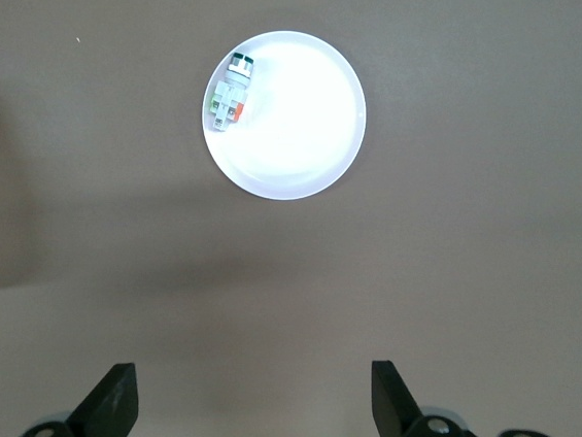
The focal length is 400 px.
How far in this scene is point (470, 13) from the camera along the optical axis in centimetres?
44.2

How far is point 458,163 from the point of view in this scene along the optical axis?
47.6 cm

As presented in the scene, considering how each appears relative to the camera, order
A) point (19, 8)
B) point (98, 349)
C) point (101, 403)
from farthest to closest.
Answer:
point (98, 349) → point (19, 8) → point (101, 403)

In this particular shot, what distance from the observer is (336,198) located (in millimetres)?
486

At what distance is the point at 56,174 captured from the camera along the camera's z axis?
481 millimetres

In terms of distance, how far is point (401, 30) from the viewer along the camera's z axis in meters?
0.45

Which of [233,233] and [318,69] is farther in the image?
[233,233]

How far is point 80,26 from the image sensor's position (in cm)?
44.4

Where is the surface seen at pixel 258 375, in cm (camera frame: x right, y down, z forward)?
(-4.5, 21.5, 53.9)

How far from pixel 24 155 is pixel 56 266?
145 mm

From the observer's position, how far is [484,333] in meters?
0.52

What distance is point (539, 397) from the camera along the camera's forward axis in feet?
1.79

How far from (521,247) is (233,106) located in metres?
0.39

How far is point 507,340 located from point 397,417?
1.623ft

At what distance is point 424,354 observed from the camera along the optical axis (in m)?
0.53

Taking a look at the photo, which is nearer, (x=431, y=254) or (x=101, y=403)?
(x=101, y=403)

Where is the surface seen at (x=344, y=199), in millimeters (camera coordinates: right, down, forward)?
(65, -23, 486)

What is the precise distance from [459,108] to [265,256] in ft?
0.95

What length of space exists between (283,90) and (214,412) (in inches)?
17.42

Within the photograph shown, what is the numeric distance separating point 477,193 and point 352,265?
17.3 cm

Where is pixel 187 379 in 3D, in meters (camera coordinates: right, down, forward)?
(-0.142, 0.223, 0.541)

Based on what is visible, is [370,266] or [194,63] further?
[370,266]

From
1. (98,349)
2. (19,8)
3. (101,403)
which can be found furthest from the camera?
(98,349)
